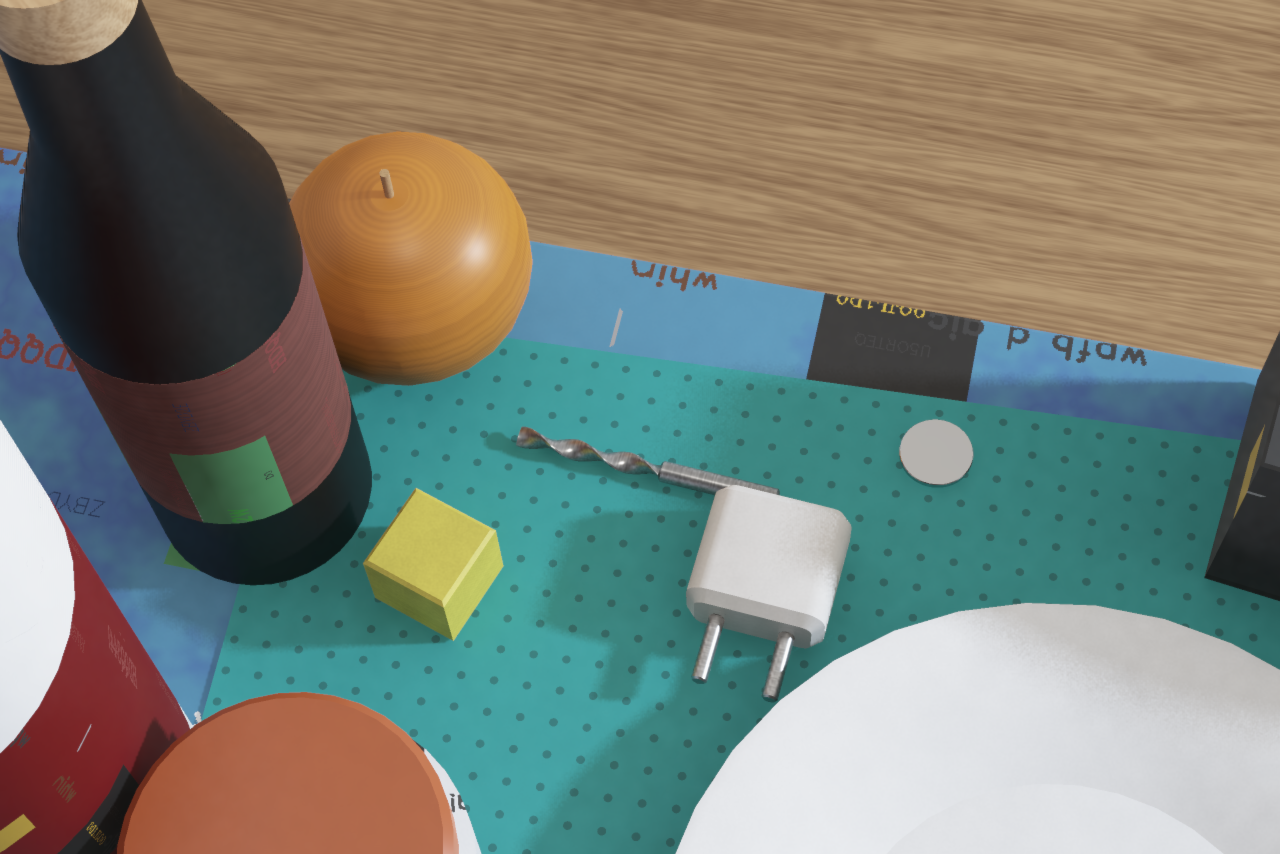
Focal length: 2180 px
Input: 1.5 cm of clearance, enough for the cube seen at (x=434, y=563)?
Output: no
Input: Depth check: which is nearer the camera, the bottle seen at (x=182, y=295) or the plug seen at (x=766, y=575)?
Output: bottle
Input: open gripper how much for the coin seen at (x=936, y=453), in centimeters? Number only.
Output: 2.0
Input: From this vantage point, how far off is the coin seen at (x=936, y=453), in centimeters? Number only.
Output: 60.6
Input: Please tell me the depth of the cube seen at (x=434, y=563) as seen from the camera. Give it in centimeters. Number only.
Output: 57.0
